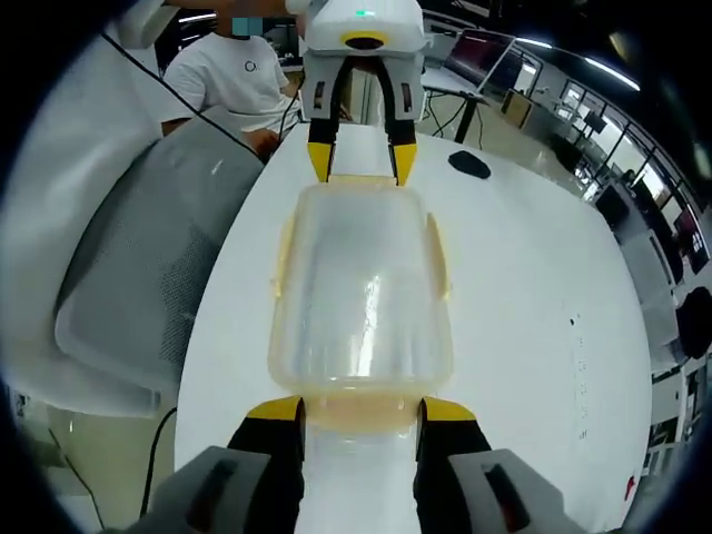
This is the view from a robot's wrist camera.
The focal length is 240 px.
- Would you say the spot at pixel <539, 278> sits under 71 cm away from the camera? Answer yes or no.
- yes
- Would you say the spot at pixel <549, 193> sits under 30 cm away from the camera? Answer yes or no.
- no
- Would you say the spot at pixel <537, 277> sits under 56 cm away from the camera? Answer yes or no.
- yes
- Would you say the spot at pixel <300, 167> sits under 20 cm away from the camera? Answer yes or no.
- no
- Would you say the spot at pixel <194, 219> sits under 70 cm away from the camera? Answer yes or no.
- yes
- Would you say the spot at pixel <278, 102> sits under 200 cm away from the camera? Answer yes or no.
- yes
